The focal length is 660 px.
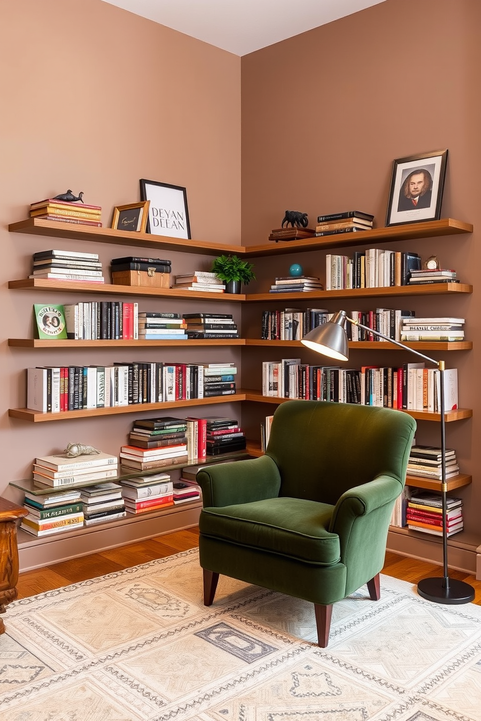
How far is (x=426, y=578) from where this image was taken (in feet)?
10.9

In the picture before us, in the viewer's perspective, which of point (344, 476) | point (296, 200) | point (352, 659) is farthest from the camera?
point (296, 200)

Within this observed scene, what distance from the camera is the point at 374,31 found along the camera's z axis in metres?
4.02

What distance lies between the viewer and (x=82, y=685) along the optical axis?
235cm

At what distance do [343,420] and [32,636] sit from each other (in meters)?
1.68

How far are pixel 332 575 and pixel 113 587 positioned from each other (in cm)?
122

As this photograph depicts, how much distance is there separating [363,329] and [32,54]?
7.87 ft

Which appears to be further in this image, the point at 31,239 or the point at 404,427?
the point at 31,239

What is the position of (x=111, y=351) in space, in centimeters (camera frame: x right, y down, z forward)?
(-79, -6, 403)

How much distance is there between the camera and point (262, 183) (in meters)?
4.69

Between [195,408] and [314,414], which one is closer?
[314,414]

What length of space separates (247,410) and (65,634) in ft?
7.82

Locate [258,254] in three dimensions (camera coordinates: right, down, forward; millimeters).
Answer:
(128, -746, 4625)

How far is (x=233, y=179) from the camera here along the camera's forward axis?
15.7 feet

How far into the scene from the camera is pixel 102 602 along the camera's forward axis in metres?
3.05

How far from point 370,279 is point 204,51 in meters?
2.10

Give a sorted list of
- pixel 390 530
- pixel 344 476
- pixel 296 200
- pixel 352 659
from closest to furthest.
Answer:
pixel 352 659 → pixel 344 476 → pixel 390 530 → pixel 296 200

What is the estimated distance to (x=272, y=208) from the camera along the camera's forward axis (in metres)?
4.64

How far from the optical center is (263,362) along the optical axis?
4.61 metres

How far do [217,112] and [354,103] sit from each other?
104 centimetres

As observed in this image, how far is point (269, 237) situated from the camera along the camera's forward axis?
4.39 meters

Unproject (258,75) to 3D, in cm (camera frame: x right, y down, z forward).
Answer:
(13, -204, 470)
